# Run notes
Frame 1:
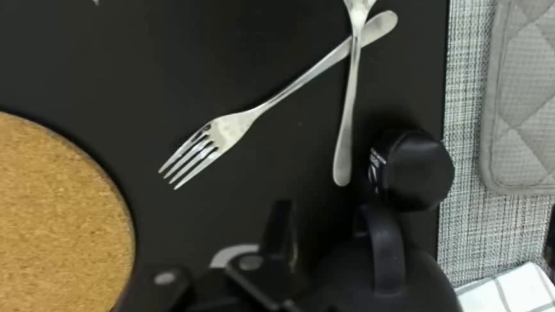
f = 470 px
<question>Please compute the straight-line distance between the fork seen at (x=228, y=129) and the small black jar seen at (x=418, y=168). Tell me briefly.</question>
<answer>Roughly 5.1 inches in a straight line.</answer>
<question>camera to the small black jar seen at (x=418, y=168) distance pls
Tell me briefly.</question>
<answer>Depth: 11.7 inches.</answer>
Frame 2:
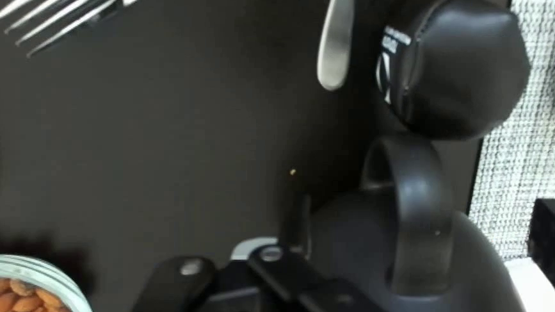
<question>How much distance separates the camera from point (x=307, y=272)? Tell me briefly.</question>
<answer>About 4.3 inches.</answer>
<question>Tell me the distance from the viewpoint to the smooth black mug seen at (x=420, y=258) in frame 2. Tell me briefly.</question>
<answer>Around 5.7 inches.</answer>
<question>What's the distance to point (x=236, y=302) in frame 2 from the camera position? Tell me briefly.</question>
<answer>Looks like 4.5 inches.</answer>
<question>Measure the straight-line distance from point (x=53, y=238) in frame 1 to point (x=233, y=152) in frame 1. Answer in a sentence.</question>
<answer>They're about 5.3 inches apart.</answer>
